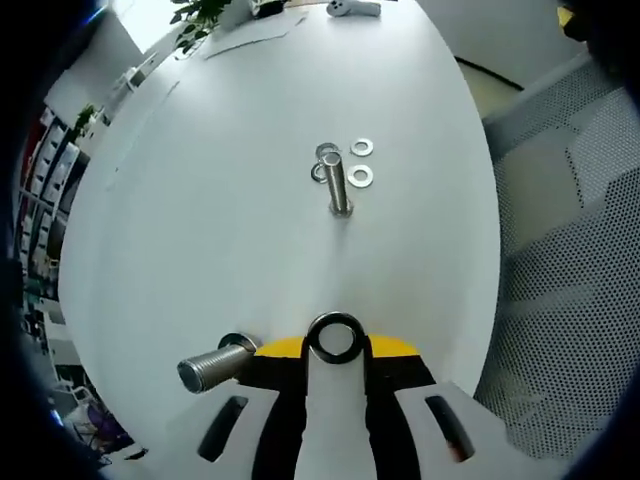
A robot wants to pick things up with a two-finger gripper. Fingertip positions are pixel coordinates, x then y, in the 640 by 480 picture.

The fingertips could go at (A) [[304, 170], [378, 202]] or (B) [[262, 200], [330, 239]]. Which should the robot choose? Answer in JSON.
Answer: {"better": "A", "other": "misses"}

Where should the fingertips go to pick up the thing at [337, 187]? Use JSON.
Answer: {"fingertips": [[317, 189], [355, 185]]}

